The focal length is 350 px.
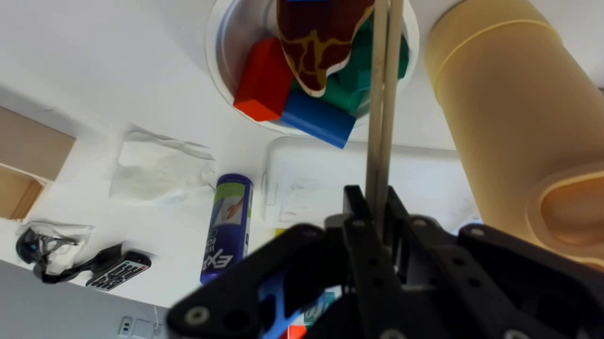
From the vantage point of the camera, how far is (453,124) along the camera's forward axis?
0.255 meters

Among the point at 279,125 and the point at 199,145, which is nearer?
the point at 279,125

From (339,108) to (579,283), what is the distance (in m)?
0.207

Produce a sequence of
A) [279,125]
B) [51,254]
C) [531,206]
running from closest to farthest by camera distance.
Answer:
[531,206] < [279,125] < [51,254]

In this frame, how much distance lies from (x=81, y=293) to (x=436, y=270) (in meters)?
2.873

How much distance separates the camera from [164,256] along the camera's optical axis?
66.8 cm

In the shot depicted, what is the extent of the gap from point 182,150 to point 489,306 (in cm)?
37.8

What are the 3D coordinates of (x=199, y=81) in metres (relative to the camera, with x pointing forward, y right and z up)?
(0.327, -0.099, 0.084)

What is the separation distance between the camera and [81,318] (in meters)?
2.322

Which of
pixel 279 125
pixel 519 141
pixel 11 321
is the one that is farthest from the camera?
pixel 11 321

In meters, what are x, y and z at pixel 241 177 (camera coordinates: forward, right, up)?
(0.447, -0.081, -0.009)

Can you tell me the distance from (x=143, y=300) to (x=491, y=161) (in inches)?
37.14

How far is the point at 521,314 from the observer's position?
7.6 centimetres

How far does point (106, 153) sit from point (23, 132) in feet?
0.261

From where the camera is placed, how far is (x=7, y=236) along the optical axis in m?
0.594

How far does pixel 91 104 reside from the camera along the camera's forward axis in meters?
0.351

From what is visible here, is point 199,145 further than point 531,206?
Yes

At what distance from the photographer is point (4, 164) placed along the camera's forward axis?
1.114 ft

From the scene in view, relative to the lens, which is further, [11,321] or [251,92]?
[11,321]

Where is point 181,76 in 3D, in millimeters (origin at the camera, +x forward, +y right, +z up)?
(322, -114, 87)

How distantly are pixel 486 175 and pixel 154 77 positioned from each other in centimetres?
28.9

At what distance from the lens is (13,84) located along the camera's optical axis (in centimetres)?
33.0

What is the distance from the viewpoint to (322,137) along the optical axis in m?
0.281
